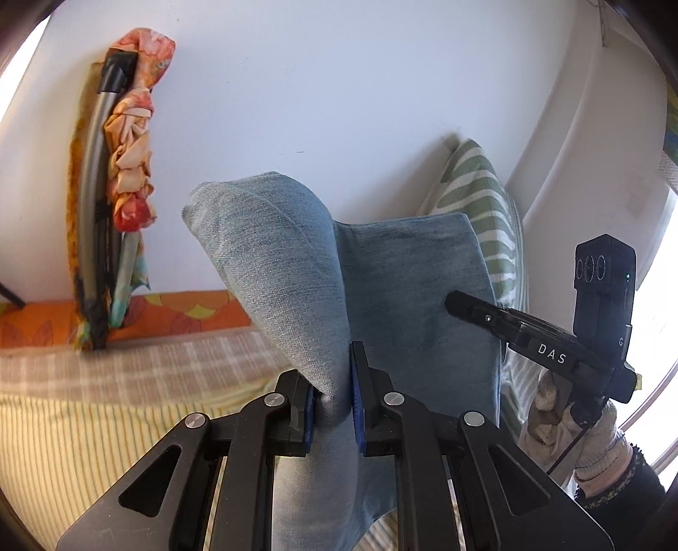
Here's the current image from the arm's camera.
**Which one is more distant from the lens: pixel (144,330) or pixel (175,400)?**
pixel (144,330)

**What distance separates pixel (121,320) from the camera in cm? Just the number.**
20.7

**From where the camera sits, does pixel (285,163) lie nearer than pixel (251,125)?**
no

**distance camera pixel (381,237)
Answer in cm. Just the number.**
18.1

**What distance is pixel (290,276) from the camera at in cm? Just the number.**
10.0

